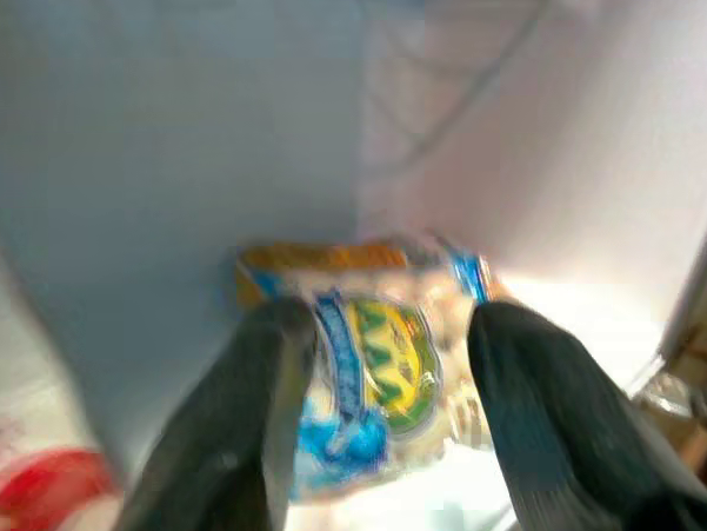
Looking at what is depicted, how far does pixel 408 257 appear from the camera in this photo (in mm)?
305

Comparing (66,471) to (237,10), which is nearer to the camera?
(66,471)

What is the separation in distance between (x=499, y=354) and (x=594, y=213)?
0.243m

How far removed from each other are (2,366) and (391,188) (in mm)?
284

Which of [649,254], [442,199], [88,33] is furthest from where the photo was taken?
[442,199]

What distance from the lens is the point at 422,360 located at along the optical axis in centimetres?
22.1

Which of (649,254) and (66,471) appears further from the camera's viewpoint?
(649,254)

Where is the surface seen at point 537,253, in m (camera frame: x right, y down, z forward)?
(0.126, -0.008, 0.325)

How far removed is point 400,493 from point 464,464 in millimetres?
33

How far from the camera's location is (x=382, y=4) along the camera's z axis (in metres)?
0.309

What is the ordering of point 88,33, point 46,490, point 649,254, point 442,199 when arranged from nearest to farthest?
point 46,490 < point 88,33 < point 649,254 < point 442,199

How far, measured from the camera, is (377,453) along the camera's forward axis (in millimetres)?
195

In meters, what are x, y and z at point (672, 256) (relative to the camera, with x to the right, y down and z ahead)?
(0.181, -0.005, 0.267)

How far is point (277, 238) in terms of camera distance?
318mm

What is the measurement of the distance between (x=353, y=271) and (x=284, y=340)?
0.656 ft

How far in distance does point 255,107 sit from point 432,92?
13.4 centimetres

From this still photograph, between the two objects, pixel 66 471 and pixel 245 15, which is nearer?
pixel 66 471

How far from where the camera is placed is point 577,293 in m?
0.309

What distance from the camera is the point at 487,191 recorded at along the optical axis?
339mm

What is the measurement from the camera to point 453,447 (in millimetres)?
213

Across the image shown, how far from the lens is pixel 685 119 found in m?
0.243

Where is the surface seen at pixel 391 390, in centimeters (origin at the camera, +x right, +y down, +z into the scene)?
(1.7, 5.4, 20.7)

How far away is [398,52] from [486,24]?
60 millimetres
